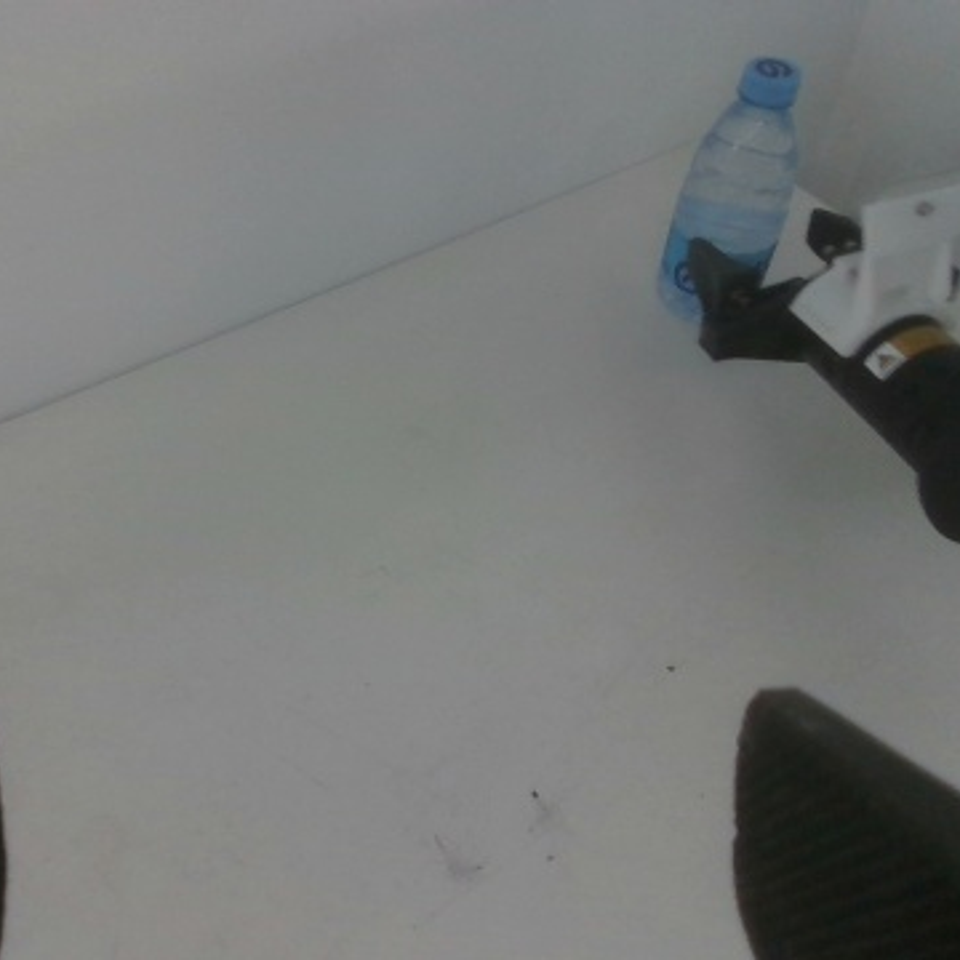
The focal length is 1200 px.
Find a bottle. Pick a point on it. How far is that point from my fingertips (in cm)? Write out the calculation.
Where the fingertips would meet: pixel (378, 776), depth ≈ 11.9 cm
Bottle: pixel (734, 201), depth ≈ 69.8 cm
Forward = object depth - fingertip depth = 69.8 - 11.9 = 57.9 cm
Right of the fingertips ≈ 22.3 cm
Down from the fingertips ≈ -19.3 cm
Total distance = √(forward² + right² + down²) = √(57.9² + 22.3² + (-19.3)²) = 65.0 cm
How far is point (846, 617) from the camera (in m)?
0.61
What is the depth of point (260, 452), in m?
0.69
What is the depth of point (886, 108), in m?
0.94
